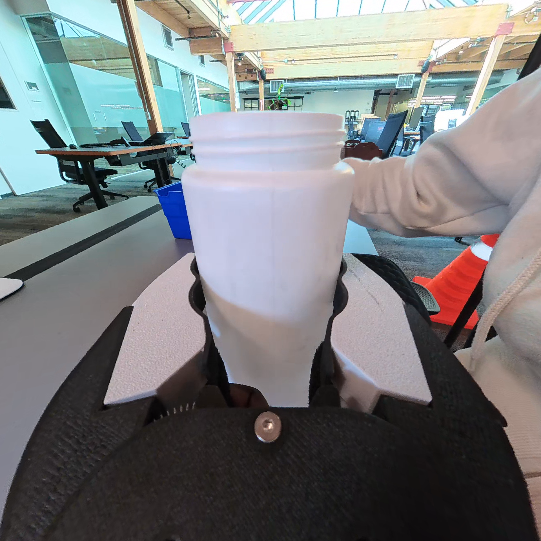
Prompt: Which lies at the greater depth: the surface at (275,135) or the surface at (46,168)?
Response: the surface at (46,168)

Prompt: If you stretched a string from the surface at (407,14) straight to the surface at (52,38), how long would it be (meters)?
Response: 6.73 metres

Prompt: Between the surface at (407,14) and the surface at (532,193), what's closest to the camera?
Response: the surface at (532,193)

